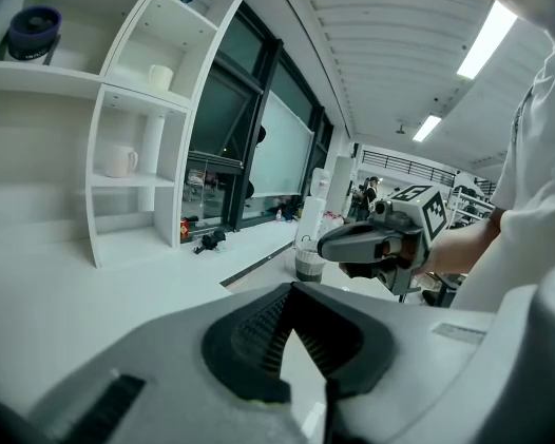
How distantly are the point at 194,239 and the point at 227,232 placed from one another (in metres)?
0.399

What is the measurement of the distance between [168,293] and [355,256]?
45.4cm

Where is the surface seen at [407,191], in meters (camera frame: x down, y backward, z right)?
(-0.046, -0.208, 0.210)

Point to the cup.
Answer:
(118,161)

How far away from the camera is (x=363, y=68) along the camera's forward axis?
1.450m

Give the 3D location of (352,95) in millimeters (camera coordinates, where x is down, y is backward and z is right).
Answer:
(-2325, -2227, 1384)

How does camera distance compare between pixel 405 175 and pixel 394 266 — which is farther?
pixel 405 175

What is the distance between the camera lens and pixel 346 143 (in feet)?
12.979

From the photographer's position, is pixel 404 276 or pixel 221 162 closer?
pixel 404 276

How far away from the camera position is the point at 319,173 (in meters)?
2.369

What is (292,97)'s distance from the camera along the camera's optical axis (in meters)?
1.905

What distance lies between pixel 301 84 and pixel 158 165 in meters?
2.405

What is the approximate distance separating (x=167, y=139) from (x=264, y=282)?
5.012ft

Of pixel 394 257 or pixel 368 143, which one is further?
pixel 368 143

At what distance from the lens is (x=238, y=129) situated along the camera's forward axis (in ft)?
4.666

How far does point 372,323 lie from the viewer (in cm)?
5.3

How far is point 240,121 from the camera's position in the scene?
4.582 ft

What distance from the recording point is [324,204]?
7.961 ft
